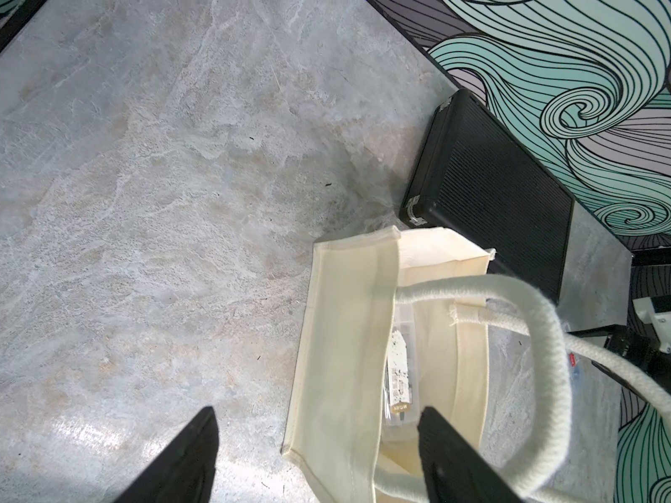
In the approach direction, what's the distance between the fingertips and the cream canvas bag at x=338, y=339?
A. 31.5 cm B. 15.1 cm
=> B. 15.1 cm
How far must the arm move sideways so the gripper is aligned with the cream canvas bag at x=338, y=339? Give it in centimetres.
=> 2.0 cm to the right
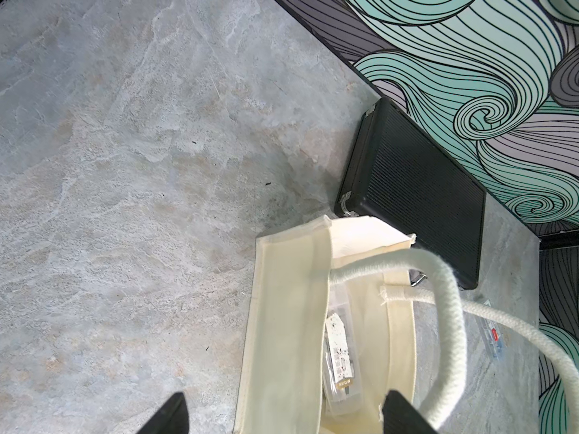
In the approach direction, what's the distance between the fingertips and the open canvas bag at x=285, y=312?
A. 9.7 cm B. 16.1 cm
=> B. 16.1 cm
